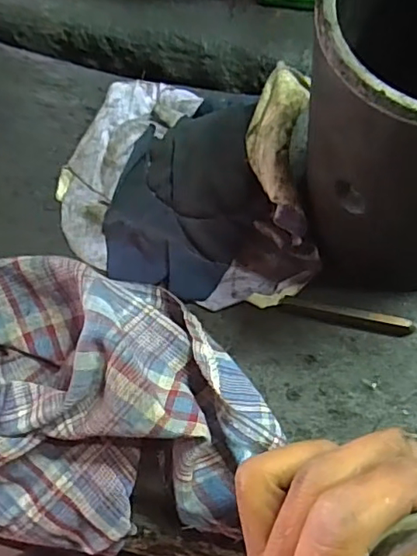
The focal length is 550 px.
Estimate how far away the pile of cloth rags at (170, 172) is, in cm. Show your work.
Edge pixels: (55, 192), (297, 192)
True size ≈ 13.5 cm
Apparent size = 297 - 55 = 242 px
Depth = focal length · true size / apparent size = 550 · 13.5 / 242 = 30.7 cm
